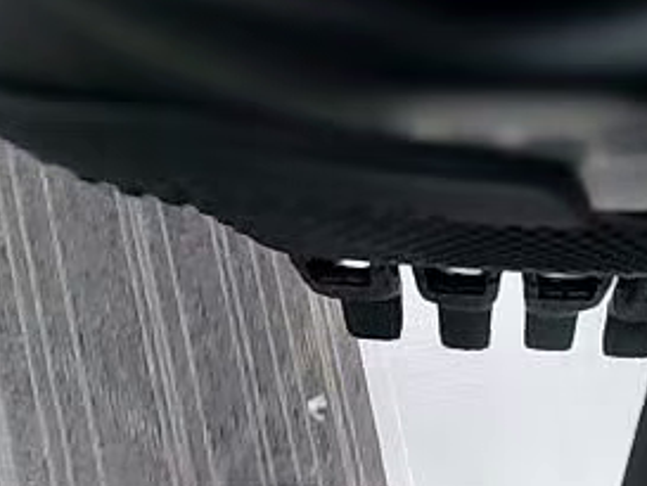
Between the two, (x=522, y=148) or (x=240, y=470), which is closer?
(x=522, y=148)

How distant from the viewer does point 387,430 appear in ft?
2.001

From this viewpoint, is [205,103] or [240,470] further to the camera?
[240,470]

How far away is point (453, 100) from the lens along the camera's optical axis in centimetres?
5.6

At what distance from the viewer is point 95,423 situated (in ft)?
2.021

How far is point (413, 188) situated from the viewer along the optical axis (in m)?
0.064

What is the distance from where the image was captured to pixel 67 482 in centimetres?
59.9

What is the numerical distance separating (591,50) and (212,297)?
0.621 m

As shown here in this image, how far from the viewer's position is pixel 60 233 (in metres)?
0.662

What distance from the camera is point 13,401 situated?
614mm

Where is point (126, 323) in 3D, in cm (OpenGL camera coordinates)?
(-15.7, -7.0, -64.4)

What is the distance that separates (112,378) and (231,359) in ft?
0.296

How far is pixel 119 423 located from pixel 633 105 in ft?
2.022

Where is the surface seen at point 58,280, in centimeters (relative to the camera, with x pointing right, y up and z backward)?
(-20.5, -3.6, -64.9)

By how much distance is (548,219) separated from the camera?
0.208 feet

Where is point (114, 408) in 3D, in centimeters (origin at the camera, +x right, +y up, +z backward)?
(-16.5, -13.6, -62.1)

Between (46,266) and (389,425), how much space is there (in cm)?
29.8

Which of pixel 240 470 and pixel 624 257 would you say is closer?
pixel 624 257

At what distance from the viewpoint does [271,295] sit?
0.664 m

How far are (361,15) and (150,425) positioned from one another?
605 mm
